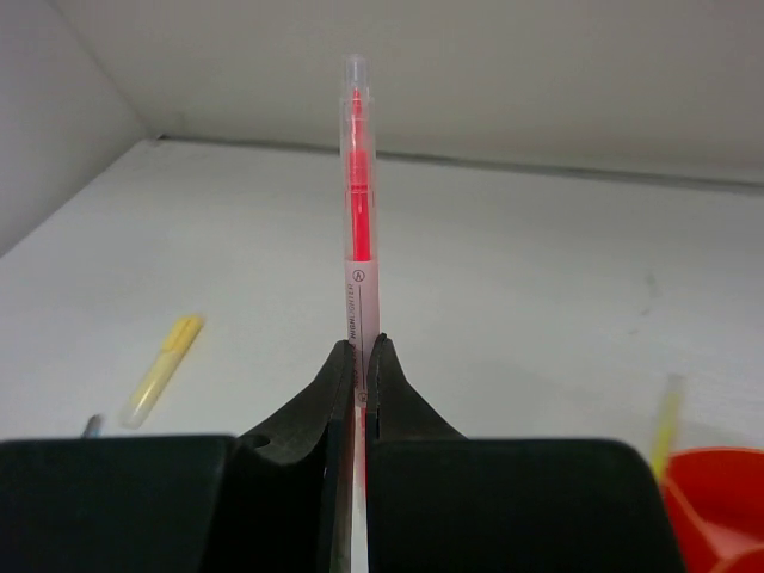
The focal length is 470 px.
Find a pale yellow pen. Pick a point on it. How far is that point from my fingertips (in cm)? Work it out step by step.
Where the fingertips would meet: at (367, 351), depth ≈ 14.9 cm
Pale yellow pen: at (176, 345), depth ≈ 45.9 cm
Ahead = object depth − fingertip depth = 45.9 − 14.9 = 31.0 cm
Right of the fingertips ≈ -19.8 cm
Down from the fingertips ≈ 3.5 cm
Distance = √(ahead² + right² + down²) = √(31.0² + (-19.8)² + 3.5²) = 36.9 cm
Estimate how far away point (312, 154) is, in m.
0.643
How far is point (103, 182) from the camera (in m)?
0.770
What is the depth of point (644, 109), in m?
0.420
